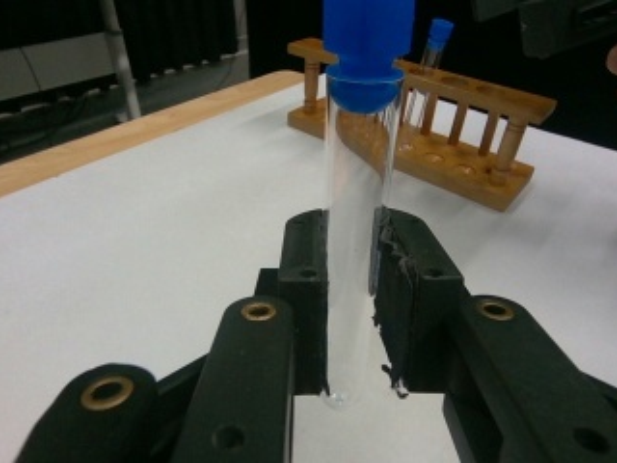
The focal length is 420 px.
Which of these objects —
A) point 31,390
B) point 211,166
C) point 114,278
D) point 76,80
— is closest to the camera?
point 31,390

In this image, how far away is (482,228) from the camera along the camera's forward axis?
12.76 inches

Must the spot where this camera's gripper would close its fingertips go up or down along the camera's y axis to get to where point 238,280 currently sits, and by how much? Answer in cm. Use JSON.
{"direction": "down", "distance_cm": 2.5}

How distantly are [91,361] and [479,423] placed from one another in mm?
218

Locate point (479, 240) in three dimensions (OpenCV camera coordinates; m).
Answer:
(0.128, 0.007, 0.313)

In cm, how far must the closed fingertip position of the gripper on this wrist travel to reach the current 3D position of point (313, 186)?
25.7

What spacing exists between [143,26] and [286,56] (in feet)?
3.66

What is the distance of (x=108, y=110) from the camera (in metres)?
1.95

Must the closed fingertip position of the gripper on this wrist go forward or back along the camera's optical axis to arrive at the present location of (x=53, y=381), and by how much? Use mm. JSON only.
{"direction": "forward", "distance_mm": 103}

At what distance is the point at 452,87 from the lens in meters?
0.33

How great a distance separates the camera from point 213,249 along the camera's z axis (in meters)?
0.30

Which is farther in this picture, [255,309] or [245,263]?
[245,263]

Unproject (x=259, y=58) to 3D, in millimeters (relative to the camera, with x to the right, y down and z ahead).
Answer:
(-171, -601, 1459)

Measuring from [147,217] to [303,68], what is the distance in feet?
3.72

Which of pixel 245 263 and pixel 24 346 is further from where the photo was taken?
pixel 245 263

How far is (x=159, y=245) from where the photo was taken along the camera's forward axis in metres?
0.30

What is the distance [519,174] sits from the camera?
1.190 feet

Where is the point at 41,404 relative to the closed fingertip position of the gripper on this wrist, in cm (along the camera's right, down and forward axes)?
(-14.2, 7.7, 9.3)

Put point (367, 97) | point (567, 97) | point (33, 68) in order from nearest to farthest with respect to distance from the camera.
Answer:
point (367, 97), point (567, 97), point (33, 68)

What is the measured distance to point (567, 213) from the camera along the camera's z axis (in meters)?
0.34

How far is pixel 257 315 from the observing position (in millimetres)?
73

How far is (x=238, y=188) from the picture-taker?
1.183 ft

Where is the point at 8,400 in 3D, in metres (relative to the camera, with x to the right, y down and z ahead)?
(-0.148, 0.084, 0.207)

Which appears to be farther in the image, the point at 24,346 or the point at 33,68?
the point at 33,68

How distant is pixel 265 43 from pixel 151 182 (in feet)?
3.91

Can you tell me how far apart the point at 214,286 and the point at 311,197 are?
0.12m

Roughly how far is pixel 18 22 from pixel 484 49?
66.25 inches
